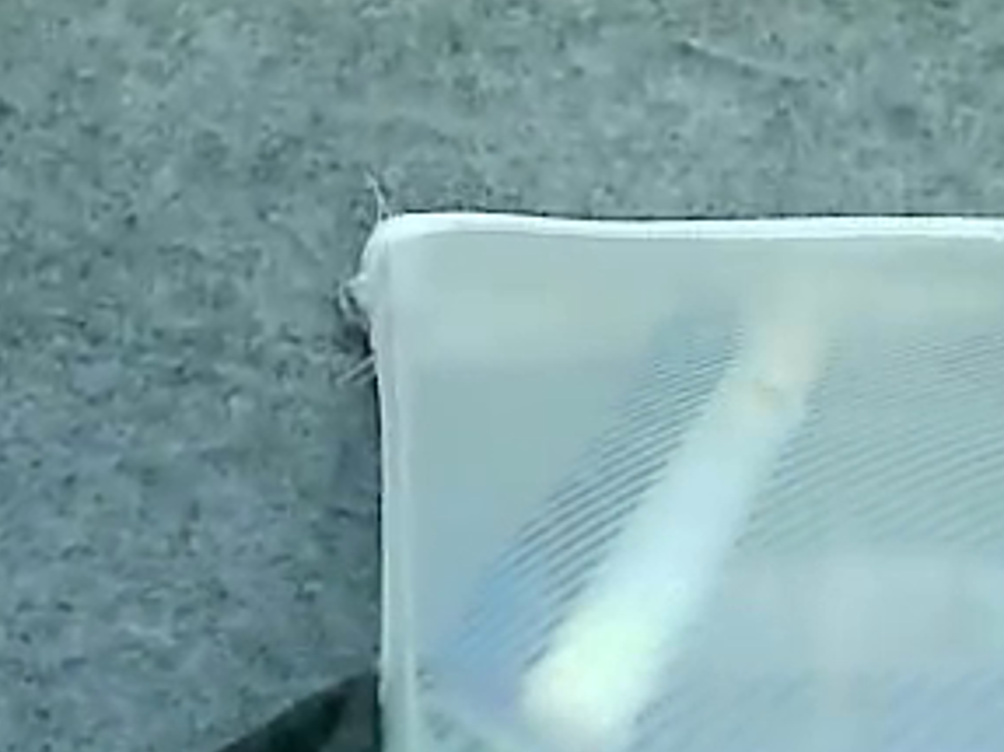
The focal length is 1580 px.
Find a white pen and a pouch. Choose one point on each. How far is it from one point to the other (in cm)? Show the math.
White pen: at (676, 547), depth ≈ 25.3 cm
Pouch: at (991, 564), depth ≈ 25.5 cm
Gap across the image ≈ 5.1 cm
Depth gap = 25.5 - 25.3 = 0.2 cm
Distance = √(gap across the image² + depth gap²) = √(5.1² + 0.2²) = 5.1 cm
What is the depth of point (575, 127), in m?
0.282
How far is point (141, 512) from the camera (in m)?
0.278
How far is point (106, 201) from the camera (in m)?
0.281
